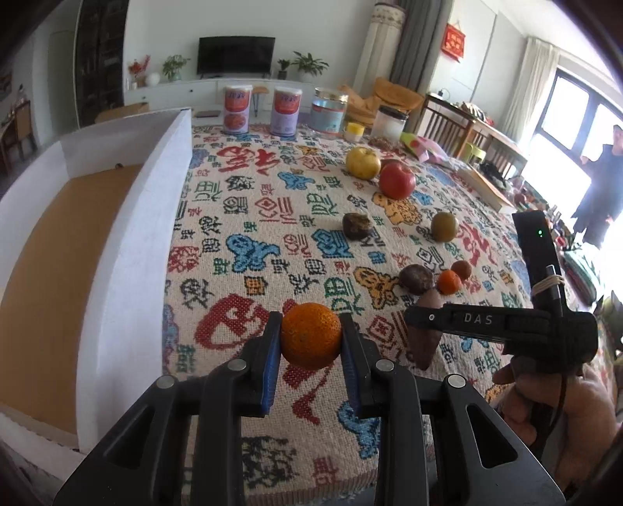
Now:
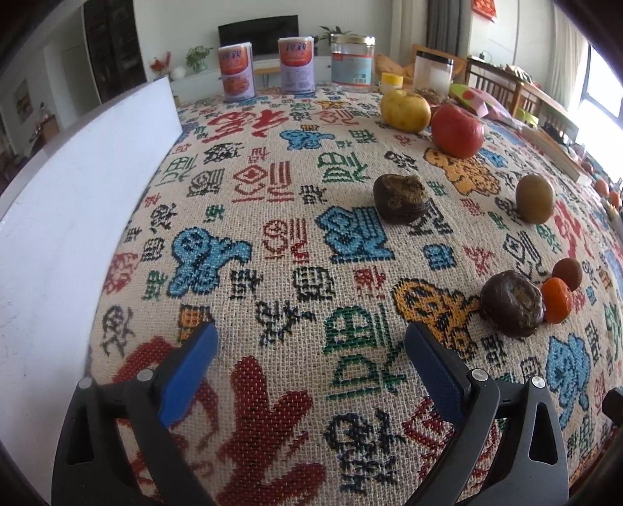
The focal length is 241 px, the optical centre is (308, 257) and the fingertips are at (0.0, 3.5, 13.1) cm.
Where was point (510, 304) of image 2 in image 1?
[414, 278]
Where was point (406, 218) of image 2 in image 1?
[359, 237]
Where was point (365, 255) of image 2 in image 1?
[339, 254]
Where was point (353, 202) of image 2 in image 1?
[330, 227]
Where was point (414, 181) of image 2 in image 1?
[365, 217]
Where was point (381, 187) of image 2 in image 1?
[347, 220]
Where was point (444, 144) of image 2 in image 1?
[387, 191]
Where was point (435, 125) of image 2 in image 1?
[382, 177]
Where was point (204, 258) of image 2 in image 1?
[252, 252]
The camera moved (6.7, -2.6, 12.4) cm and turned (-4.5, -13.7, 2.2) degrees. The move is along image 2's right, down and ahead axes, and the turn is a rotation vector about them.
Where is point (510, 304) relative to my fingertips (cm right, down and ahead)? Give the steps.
In image 1: (414, 278)
Lens distortion: too large to triangulate
Depth ≈ 9.2 cm
Right of the camera ≈ 10.8 cm
Down from the camera ≈ 2.5 cm
Offset = (right, down, depth) - fingertips = (10.8, 2.5, 9.2) - (0.0, 3.5, 13.1) = (10.8, -1.0, -3.9) cm
Between the fingers? no
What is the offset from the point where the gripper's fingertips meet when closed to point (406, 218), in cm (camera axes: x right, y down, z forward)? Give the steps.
In image 1: (359, 237)
Lens distortion: too large to triangulate
Depth ≈ 14.8 cm
Right of the camera ≈ 6.5 cm
Down from the camera ≈ -2.6 cm
Offset = (right, down, depth) - fingertips = (6.5, -2.6, 14.8) - (0.0, 3.5, 13.1) = (6.5, -6.1, 1.7) cm
Between the fingers? no
